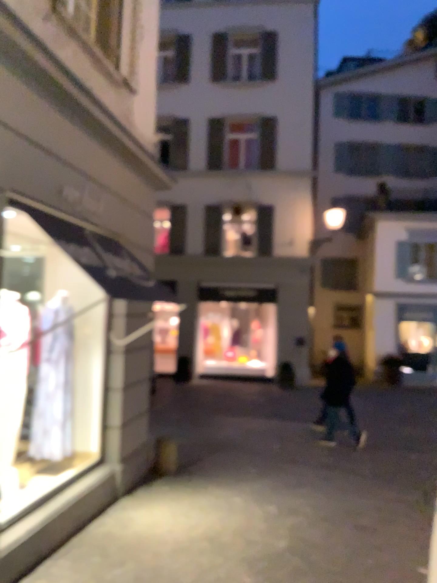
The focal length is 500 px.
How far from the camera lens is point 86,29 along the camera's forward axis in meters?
4.52

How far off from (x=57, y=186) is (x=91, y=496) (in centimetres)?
288

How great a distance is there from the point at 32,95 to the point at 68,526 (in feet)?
11.3

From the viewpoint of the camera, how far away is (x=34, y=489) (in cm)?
424

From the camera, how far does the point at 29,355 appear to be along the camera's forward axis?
465 cm

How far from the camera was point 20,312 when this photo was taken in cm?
432

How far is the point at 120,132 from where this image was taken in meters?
4.95

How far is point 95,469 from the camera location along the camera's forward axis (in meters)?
4.95

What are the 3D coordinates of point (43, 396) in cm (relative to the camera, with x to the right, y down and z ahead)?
(-170, 108, 482)

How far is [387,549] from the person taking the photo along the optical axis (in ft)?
14.1

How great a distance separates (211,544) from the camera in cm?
422

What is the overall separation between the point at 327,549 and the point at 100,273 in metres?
3.01

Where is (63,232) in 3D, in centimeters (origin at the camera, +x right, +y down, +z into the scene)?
(-117, -40, 378)

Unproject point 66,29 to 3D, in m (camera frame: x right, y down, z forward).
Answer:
(-1.27, -2.14, 4.14)

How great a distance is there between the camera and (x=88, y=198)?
446 cm
